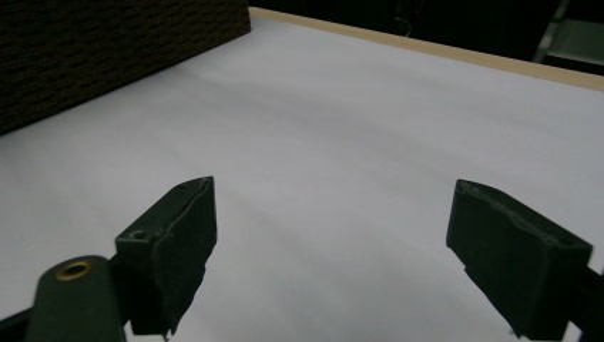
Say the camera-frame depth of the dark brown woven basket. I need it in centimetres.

Approximately 33.0 cm.

